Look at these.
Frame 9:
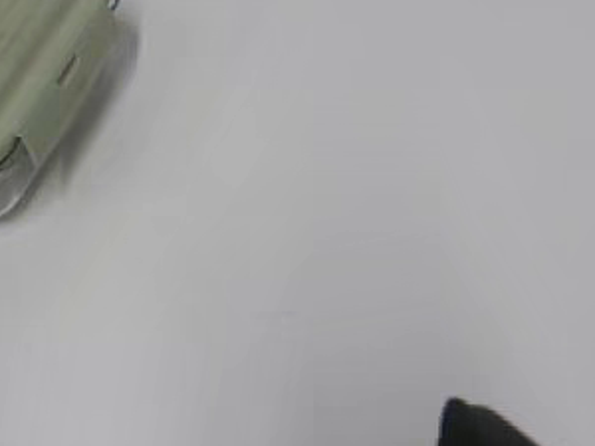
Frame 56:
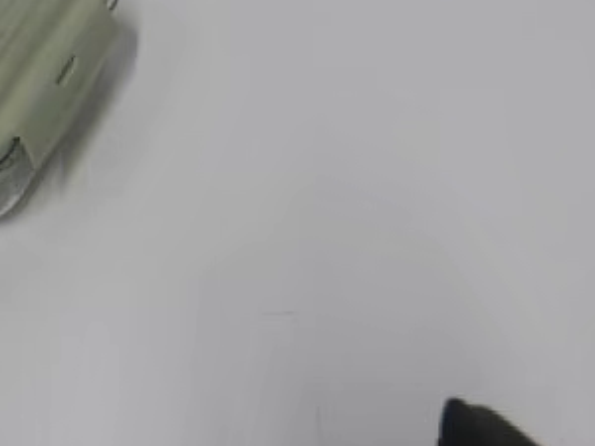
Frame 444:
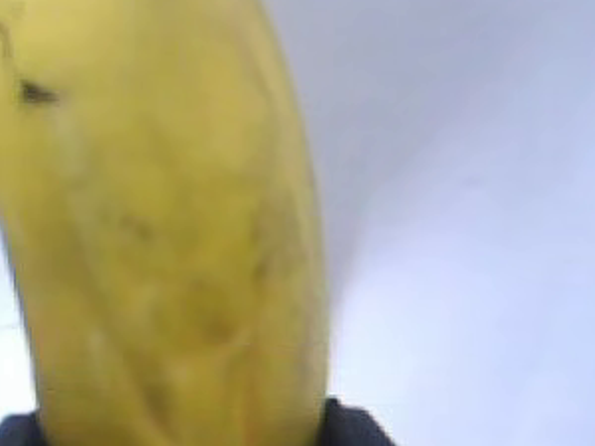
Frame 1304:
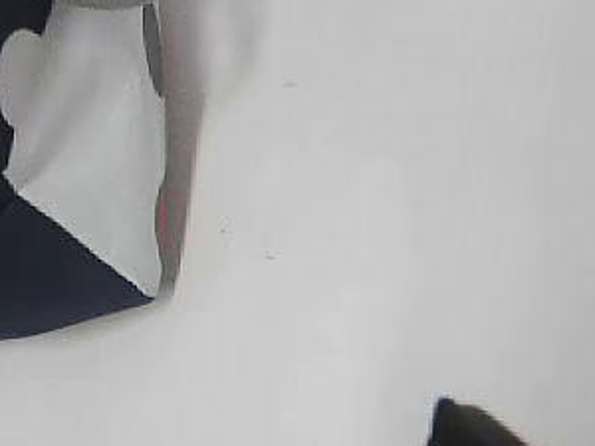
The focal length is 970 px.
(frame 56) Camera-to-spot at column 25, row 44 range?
40.8 centimeters
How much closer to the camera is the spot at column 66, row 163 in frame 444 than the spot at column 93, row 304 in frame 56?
31.4 centimeters
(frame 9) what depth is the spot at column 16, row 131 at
38.6 centimeters
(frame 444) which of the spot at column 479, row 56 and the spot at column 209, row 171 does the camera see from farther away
the spot at column 479, row 56
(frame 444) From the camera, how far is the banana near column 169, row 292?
9.3 centimeters
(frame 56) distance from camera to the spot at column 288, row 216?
43.4 centimeters
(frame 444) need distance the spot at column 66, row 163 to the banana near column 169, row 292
1.6 centimeters
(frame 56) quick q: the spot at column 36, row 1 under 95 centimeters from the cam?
yes
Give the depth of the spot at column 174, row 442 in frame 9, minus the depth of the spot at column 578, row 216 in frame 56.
-6.8 centimeters
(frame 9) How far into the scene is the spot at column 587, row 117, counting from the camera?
47.2 centimeters
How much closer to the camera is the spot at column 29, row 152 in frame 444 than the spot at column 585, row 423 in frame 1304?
31.3 centimeters
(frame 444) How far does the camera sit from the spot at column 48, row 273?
9.4 centimeters
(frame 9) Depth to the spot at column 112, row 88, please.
48.3 centimeters
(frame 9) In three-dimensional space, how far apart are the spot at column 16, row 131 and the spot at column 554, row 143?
24.1 centimeters
